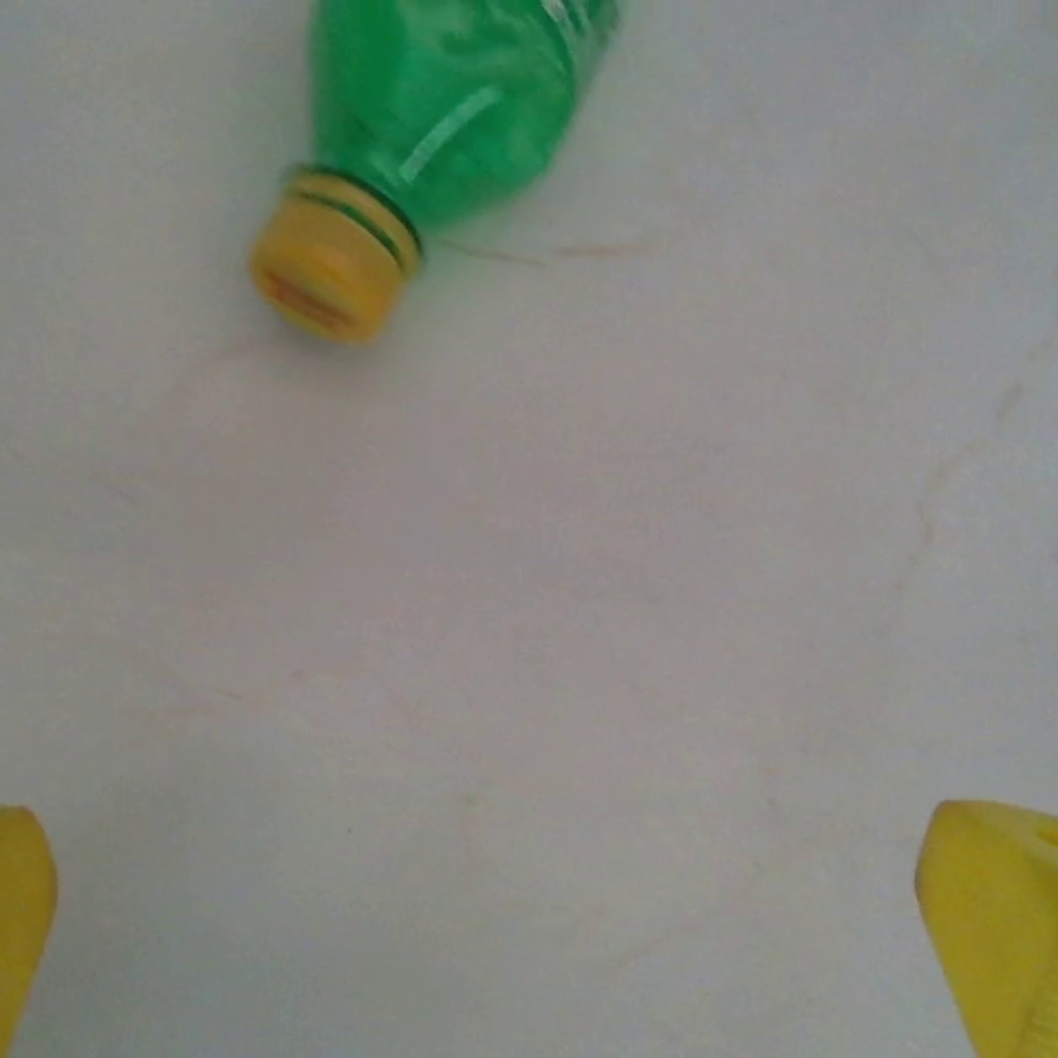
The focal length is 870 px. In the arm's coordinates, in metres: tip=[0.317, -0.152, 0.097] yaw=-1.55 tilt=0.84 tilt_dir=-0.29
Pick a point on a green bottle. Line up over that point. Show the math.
Green bottle: at (446, 98)
Where the gripper would land: (353, 844)
Error right in the picture ≈ 0.005 m
Error up in the picture ≈ 0.135 m
Picture right, in the arm's axes = (cos(yaw), sin(yaw)) = (cos(-1.55), sin(-1.55)) = (0.021, -1.000)
Picture up, in the arm's axes = (-sin(yaw), cos(yaw)) = (1.000, 0.021)
Move = error right × picture right + error up × picture up = 0.005 × (0.021, -1.000) + 0.135 × (1.000, 0.021) = (0.135, -0.002) m
New position = tip + move = (0.317, -0.152) + (0.135, -0.002) = (0.452, -0.154) m
Distance to move = √(0.135² + (-0.002)²) = 0.135 m
Lined up before the move (within 0.02 m)? 0.135 ≥ 0.02, so no
